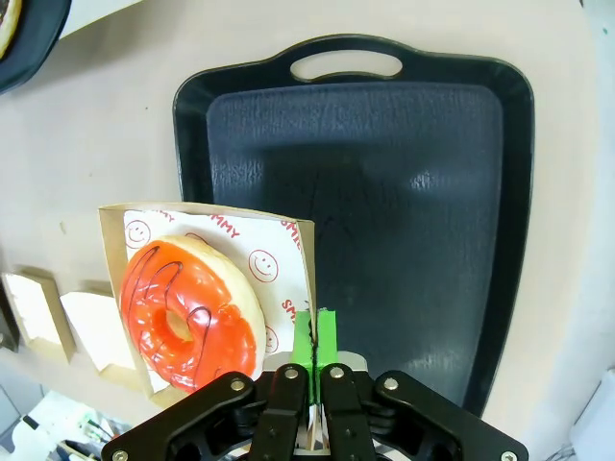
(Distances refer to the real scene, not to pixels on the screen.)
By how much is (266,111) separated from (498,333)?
28.1 cm

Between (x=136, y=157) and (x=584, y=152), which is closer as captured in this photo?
(x=584, y=152)

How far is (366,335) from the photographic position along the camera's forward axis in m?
0.322

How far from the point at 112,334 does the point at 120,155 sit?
0.241 metres

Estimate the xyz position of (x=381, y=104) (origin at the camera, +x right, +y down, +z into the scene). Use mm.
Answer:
(57, -105, 255)

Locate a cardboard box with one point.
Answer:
(309,260)

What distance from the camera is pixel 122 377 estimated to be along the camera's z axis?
1.367ft

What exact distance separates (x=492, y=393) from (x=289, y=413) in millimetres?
340

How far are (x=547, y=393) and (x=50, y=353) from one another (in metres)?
0.715

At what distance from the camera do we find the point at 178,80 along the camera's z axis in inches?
11.20

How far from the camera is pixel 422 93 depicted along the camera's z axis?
0.246 metres

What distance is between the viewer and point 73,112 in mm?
318

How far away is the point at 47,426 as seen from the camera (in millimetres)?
603

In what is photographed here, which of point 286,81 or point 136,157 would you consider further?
point 136,157

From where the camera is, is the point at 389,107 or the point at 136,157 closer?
the point at 389,107

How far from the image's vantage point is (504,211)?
255mm

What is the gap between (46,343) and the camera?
45.8cm

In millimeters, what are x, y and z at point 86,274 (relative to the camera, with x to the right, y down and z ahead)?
(-286, 45, 387)
